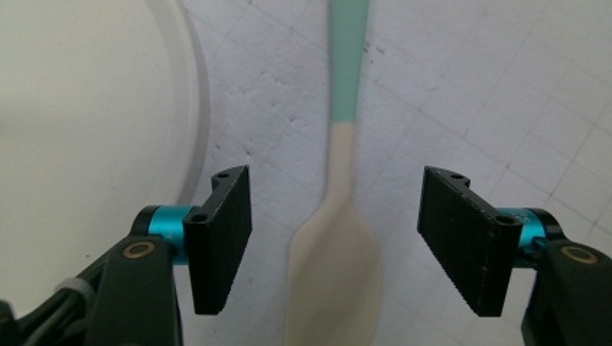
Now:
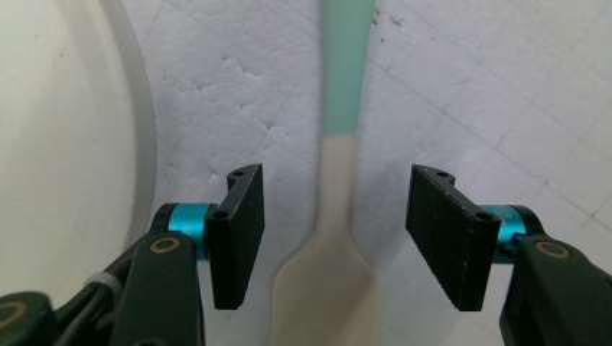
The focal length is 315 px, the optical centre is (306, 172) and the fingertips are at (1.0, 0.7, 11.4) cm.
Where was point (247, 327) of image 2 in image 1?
[266, 291]
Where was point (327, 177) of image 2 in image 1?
[334, 157]
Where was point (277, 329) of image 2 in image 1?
[292, 293]
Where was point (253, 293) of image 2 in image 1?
[271, 258]
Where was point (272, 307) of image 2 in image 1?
[287, 272]
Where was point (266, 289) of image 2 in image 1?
[283, 254]
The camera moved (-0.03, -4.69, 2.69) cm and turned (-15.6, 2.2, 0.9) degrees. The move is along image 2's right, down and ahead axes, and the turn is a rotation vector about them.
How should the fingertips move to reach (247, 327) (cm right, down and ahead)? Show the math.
Match in image 1: (266, 291)
Lens distortion: small
With the camera's turn undone = (266, 291) rotated by (15.6, -2.2, -0.9) degrees = (258, 201)
Parallax in y = 201 - 327 = -126 px
Pixels from centre = 201 - 172 = 29 px
Depth = (focal length * move down - pixels from centre * move ahead) / parallax = (315 * (-4.69) - 29 * 2.69) / (-126) = (-1477.35 - 78.01) / (-126) = -1555.36 / (-126) = 12.3 cm
Right of the camera = (x - centre x) * depth / focal length = (247 - 306) * 12.3 / 315 = -2.3 cm
Down from the camera = (y - centre y) * depth / focal length = (327 - 172) * 12.3 / 315 = 6.1 cm
Offset = (right, down, depth) - fingertips = (-2.3, 6.1, 12.3) - (1.0, 0.7, 11.4) = (-3.3, 5.4, 0.9) cm
Would the fingertips close on that exact spot? no
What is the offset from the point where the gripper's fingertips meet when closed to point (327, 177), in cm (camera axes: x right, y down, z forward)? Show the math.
Match in image 1: (334, 157)
Lens distortion: small
With the camera's turn undone = (334, 157) rotated by (15.6, -2.2, -0.9) degrees = (322, 67)
Parallax in y = 67 - 177 = -110 px
Pixels from centre = 67 - 172 = -105 px
Depth = (focal length * move down - pixels from centre * move ahead) / parallax = (315 * (-4.69) - (-105) * 2.69) / (-110) = (-1477.35 - (-282.45)) / (-110) = -1194.9 / (-110) = 10.9 cm
Right of the camera = (x - centre x) * depth / focal length = (327 - 306) * 10.9 / 315 = 0.7 cm
Down from the camera = (y - centre y) * depth / focal length = (177 - 172) * 10.9 / 315 = 0.2 cm
Offset = (right, down, depth) - fingertips = (0.7, 0.2, 10.9) - (1.0, 0.7, 11.4) = (-0.3, -0.5, -0.5) cm
Would the fingertips close on that exact spot? yes
